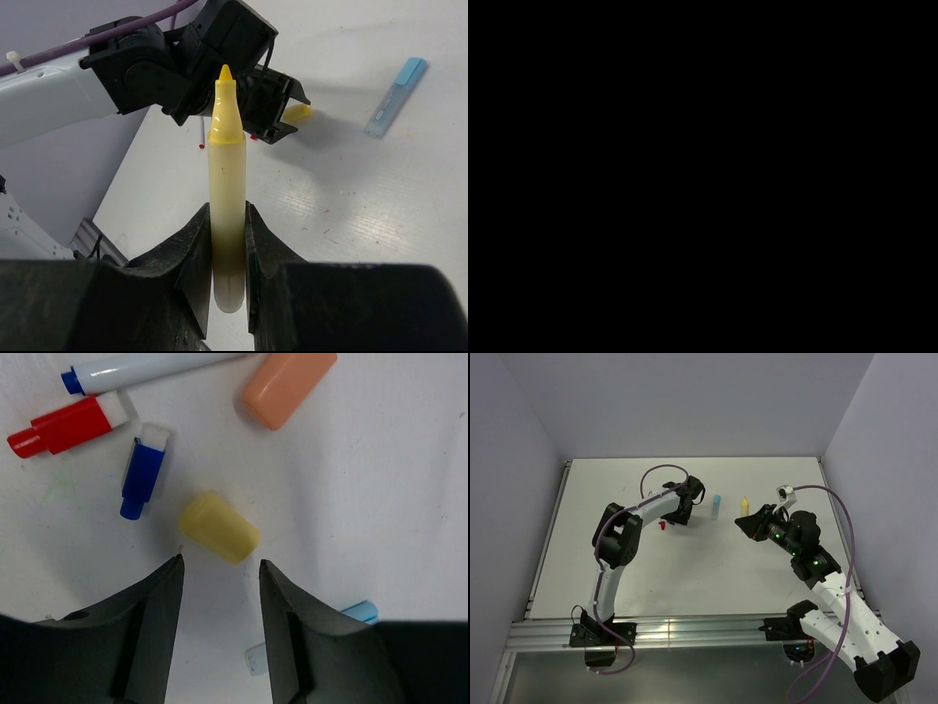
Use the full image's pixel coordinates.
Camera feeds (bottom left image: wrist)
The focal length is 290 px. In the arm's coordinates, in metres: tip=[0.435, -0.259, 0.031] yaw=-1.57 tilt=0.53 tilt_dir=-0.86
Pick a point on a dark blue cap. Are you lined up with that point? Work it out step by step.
Dark blue cap: at (143, 473)
Going straight down, the gripper lands at: (221, 564)
Error right in the image ≈ -0.031 m
Error up in the image ≈ 0.051 m
Image right, in the arm's axes = (cos(yaw), sin(yaw)) = (cos(-1.57), sin(-1.57)) = (0.001, -1.000)
Image up, in the arm's axes = (-sin(yaw), cos(yaw)) = (1.000, 0.001)
Move = error right * image right + error up * image up = -0.031 * (0.001, -1.000) + 0.051 * (1.000, 0.001) = (0.051, 0.031) m
New position = tip + move = (0.435, -0.259) + (0.051, 0.031) = (0.486, -0.228) m
Length of the move = sqrt(0.051^2 + 0.031^2) = 0.060 m
Lined up (within 0.02 m)? 0.060 >= 0.02, so no
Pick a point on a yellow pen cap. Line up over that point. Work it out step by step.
Yellow pen cap: at (220, 527)
Going straight down, the gripper lands at: (221, 564)
Error right in the image ≈ -0.001 m
Error up in the image ≈ 0.023 m
Image right, in the arm's axes = (cos(yaw), sin(yaw)) = (cos(-1.57), sin(-1.57)) = (0.001, -1.000)
Image up, in the arm's axes = (-sin(yaw), cos(yaw)) = (1.000, 0.001)
Move = error right * image right + error up * image up = -0.001 * (0.001, -1.000) + 0.023 * (1.000, 0.001) = (0.023, 0.001) m
New position = tip + move = (0.435, -0.259) + (0.023, 0.001) = (0.458, -0.258) m
Length of the move = sqrt(0.023^2 + 0.001^2) = 0.023 m
Lined up before moving (within 0.02 m)? 0.023 >= 0.02, so no
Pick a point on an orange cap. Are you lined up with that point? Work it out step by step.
Orange cap: at (289, 386)
Going straight down, the gripper lands at: (221, 564)
Error right in the image ≈ 0.030 m
Error up in the image ≈ 0.083 m
Image right, in the arm's axes = (cos(yaw), sin(yaw)) = (cos(-1.57), sin(-1.57)) = (0.001, -1.000)
Image up, in the arm's axes = (-sin(yaw), cos(yaw)) = (1.000, 0.001)
Move = error right * image right + error up * image up = 0.030 * (0.001, -1.000) + 0.083 * (1.000, 0.001) = (0.083, -0.030) m
New position = tip + move = (0.435, -0.259) + (0.083, -0.030) = (0.518, -0.289) m
Length of the move = sqrt(0.083^2 + (-0.030)^2) = 0.088 m
Lined up (within 0.02 m)? 0.088 >= 0.02, so no
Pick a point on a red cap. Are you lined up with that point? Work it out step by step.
Red cap: at (66, 424)
Going straight down, the gripper lands at: (221, 564)
Error right in the image ≈ -0.054 m
Error up in the image ≈ 0.072 m
Image right, in the arm's axes = (cos(yaw), sin(yaw)) = (cos(-1.57), sin(-1.57)) = (0.001, -1.000)
Image up, in the arm's axes = (-sin(yaw), cos(yaw)) = (1.000, 0.001)
Move = error right * image right + error up * image up = -0.054 * (0.001, -1.000) + 0.072 * (1.000, 0.001) = (0.072, 0.054) m
New position = tip + move = (0.435, -0.259) + (0.072, 0.054) = (0.507, -0.205) m
Length of the move = sqrt(0.072^2 + 0.054^2) = 0.090 m
Lined up (within 0.02 m)? 0.090 >= 0.02, so no
